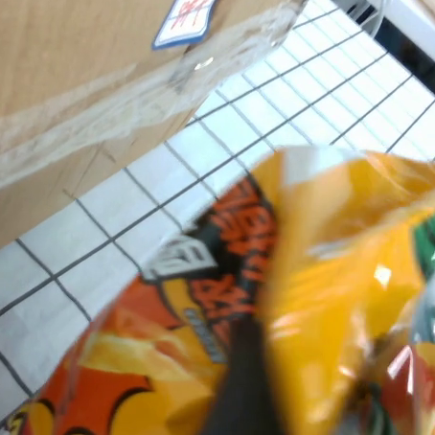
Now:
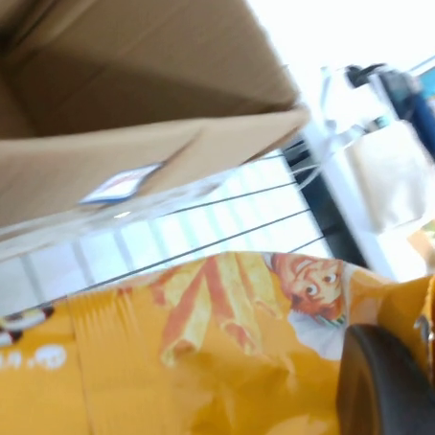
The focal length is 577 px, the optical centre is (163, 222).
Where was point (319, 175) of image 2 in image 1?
[384, 22]
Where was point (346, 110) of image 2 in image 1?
out of view
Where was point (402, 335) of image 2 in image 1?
on the gripper
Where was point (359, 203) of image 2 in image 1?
out of view
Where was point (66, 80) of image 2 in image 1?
out of view
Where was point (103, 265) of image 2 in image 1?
[198, 161]
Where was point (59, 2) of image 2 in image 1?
out of view
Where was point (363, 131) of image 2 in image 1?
out of view
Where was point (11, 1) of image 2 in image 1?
out of view
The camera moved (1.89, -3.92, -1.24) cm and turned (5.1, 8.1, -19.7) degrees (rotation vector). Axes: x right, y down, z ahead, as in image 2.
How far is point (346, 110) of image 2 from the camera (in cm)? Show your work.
In image 1: out of view, so can't triangulate
Estimated depth ≈ 105.3 cm
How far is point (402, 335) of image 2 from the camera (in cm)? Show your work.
In image 1: it moves with the camera, so can't triangulate
Estimated depth ≈ 10.4 cm
